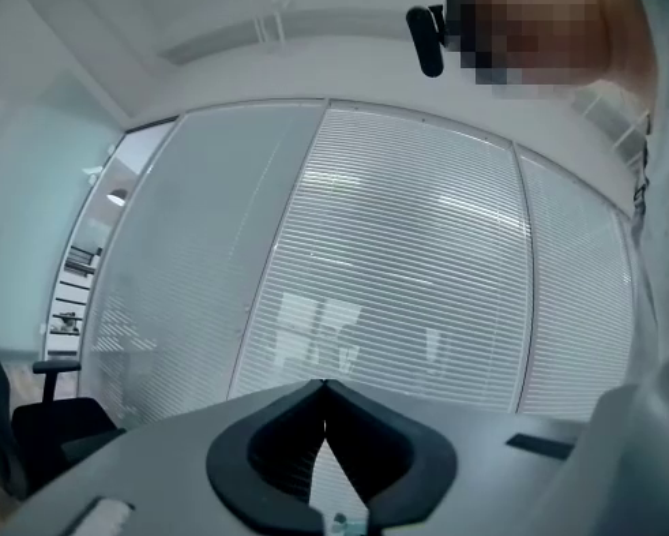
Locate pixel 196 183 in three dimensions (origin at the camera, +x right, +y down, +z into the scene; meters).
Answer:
(-0.739, -0.474, 0.944)

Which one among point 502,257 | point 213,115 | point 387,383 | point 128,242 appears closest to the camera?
point 387,383

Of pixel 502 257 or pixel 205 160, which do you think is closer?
pixel 502 257

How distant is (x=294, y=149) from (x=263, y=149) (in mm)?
176

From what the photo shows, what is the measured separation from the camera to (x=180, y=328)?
0.720 meters

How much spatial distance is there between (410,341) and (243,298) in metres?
0.641

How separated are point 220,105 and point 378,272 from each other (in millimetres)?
1589

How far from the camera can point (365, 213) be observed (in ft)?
2.711

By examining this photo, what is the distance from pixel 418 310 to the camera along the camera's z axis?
70.3 cm

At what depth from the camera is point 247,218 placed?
2.788ft

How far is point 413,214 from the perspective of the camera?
32.15 inches

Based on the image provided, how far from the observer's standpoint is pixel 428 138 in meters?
0.949

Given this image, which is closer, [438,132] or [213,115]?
[438,132]

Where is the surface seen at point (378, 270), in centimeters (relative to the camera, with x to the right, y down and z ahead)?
(16.1, 0.9, 75.3)

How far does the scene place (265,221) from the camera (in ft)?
2.753

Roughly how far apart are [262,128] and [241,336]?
1119mm

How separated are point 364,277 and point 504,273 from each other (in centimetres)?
59.6

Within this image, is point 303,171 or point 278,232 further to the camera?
point 303,171

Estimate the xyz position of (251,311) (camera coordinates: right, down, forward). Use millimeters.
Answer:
(-314, 164, 726)

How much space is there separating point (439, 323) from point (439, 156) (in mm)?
798

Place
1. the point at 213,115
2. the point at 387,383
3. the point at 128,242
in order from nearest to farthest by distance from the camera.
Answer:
the point at 387,383, the point at 128,242, the point at 213,115

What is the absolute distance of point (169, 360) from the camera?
679 millimetres

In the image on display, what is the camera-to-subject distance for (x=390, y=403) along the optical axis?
60.3cm
